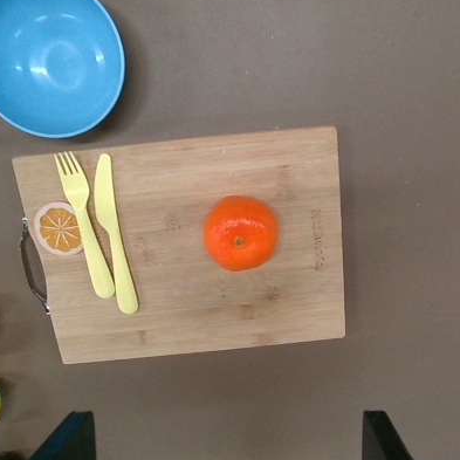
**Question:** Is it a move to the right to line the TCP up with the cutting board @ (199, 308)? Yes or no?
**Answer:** No

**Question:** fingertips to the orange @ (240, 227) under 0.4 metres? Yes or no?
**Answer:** Yes

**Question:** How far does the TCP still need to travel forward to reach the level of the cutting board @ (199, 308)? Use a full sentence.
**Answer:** To be level with the cutting board @ (199, 308), the gripper must still advance 34.2 centimetres.

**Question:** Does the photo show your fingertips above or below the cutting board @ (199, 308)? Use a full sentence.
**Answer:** The fingertips appear below the cutting board @ (199, 308) in the photo.

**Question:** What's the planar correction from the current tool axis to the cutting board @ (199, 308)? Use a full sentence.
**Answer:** Aligning the claw with the cutting board @ (199, 308) in the end effector's frame takes 5.7 centimetres left and 3.3 centimetres down.

